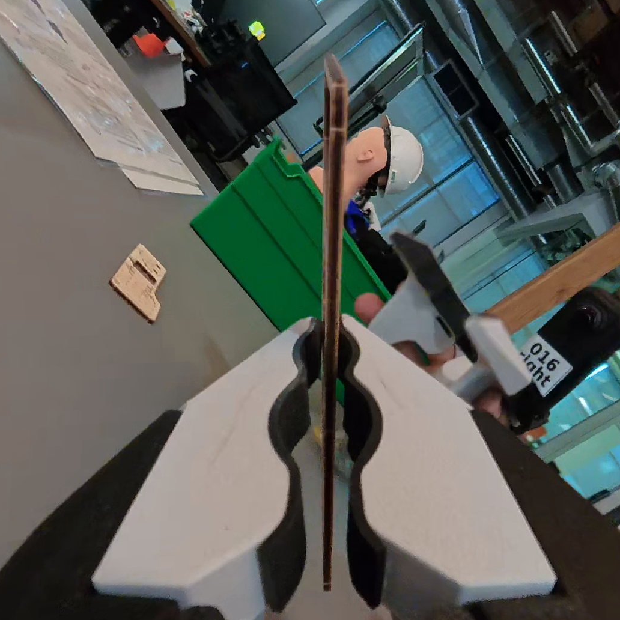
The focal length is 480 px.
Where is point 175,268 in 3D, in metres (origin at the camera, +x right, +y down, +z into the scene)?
(-0.090, -0.024, 0.334)

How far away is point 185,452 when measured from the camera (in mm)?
84

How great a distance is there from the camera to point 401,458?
81mm

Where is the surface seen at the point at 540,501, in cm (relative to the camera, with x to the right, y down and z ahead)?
(3.6, 3.1, 7.1)

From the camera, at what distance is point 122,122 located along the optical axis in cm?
44.6

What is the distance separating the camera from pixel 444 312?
0.960ft

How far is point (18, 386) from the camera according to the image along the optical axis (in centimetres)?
15.4

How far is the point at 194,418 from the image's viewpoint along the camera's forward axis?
0.302 ft

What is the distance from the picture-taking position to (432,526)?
68 millimetres

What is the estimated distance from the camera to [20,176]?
0.241 m

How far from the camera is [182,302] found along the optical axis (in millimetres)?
309
